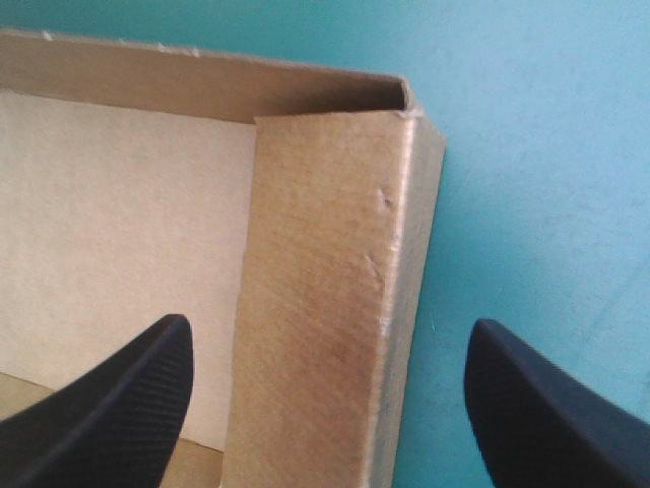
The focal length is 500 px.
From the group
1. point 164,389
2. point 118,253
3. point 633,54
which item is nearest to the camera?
point 164,389

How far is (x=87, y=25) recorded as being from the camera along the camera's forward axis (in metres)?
0.29

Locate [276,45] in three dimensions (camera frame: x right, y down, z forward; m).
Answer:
(-0.024, -0.089, 0.255)

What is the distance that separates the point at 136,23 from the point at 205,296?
0.506 ft

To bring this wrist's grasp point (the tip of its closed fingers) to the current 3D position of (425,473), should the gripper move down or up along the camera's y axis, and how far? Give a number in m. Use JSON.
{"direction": "down", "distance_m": 0.090}

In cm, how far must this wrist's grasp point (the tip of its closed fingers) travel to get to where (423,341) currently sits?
13.2

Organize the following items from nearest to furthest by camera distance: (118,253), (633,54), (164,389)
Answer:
(164,389), (633,54), (118,253)

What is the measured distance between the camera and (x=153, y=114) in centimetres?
27.6

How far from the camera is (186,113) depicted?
0.863 feet

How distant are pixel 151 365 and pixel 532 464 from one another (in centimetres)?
7.1

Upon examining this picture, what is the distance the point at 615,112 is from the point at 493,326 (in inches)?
5.82

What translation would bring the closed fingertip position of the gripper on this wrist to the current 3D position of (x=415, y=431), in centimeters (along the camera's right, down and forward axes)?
(4.3, 7.1, 12.4)

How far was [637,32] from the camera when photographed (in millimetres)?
208

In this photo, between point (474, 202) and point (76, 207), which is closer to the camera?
point (474, 202)

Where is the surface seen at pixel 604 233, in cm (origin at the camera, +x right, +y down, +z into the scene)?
(12.1, 0.6, 21.8)

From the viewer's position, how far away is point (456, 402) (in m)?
0.24

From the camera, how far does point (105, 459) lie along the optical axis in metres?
0.08

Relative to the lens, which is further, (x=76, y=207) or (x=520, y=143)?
(x=76, y=207)

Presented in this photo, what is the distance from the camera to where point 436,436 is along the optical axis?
0.799ft

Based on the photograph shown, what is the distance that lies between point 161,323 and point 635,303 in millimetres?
199

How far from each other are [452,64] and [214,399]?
0.687 ft

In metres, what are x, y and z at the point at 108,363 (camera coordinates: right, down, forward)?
(-0.040, 0.027, 0.094)

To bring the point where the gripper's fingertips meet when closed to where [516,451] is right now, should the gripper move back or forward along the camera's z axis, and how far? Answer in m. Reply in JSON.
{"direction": "back", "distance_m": 0.027}

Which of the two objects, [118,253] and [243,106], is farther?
[118,253]

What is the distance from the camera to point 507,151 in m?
0.23

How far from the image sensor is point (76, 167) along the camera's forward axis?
292mm

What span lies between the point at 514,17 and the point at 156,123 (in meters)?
0.19
